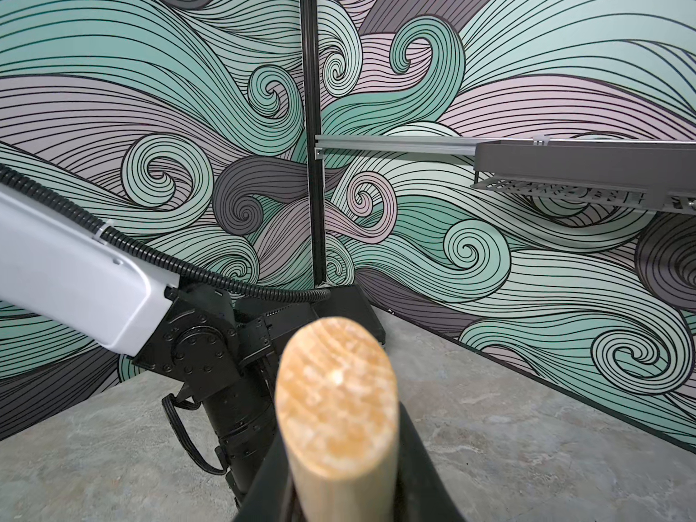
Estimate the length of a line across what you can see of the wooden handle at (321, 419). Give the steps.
Physical span ≈ 2.6 cm
Edges: (277, 419), (398, 419)
Span in the image = 398 - 277 = 121 px
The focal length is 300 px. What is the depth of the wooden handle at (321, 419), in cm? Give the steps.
Distance = focal length * physical span / span in the image = 300 * 2.6 / 121 = 6.4 cm
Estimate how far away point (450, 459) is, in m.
0.435
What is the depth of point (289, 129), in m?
0.789
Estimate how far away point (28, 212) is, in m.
0.186
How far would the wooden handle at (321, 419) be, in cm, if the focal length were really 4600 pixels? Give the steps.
Distance = focal length * physical span / span in the image = 4600 * 2.6 / 121 = 98.8 cm
